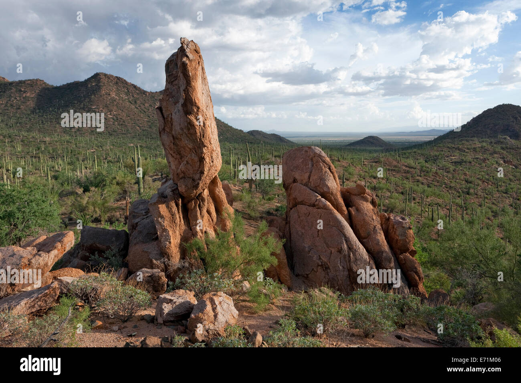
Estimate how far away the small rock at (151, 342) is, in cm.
519.9
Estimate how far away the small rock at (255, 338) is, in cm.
539.8
